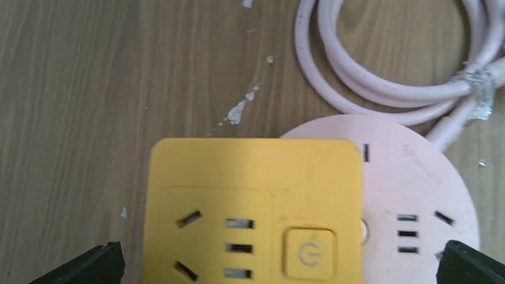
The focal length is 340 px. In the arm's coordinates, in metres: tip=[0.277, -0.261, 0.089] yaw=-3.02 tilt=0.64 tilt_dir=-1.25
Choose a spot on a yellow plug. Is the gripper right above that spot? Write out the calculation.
Yellow plug: pixel (251, 247)
Where the gripper would land: (278, 264)
Error right in the image ≈ -0.005 m
Error up in the image ≈ 0.006 m
Image right, in the arm's axes = (cos(yaw), sin(yaw)) = (cos(-3.02), sin(-3.02)) = (-0.993, -0.121)
Image up, in the arm's axes = (-sin(yaw), cos(yaw)) = (0.121, -0.993)
Move = error right · image right + error up · image up = -0.005 · (-0.993, -0.121) + 0.006 · (0.121, -0.993) = (0.006, -0.005) m
Goal = tip + move = (0.277, -0.261) + (0.006, -0.005) = (0.283, -0.266) m
Distance to move = √(0.006² + (-0.005)²) = 0.008 m
Lined up (within 0.02 m)? 0.008 < 0.02, so yes
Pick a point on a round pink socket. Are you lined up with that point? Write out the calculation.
Round pink socket: pixel (417, 218)
Where the gripper would land: (278, 264)
Error right in the image ≈ 0.050 m
Error up in the image ≈ 0.010 m
Image right, in the arm's axes = (cos(yaw), sin(yaw)) = (cos(-3.02), sin(-3.02)) = (-0.993, -0.121)
Image up, in the arm's axes = (-sin(yaw), cos(yaw)) = (0.121, -0.993)
Move = error right · image right + error up · image up = 0.050 · (-0.993, -0.121) + 0.010 · (0.121, -0.993) = (-0.048, -0.016) m
Goal = tip + move = (0.277, -0.261) + (-0.048, -0.016) = (0.229, -0.277) m
Distance to move = √((-0.048)² + (-0.016)²) = 0.051 m
Lined up (within 0.02 m)? 0.051 ≥ 0.02, so no
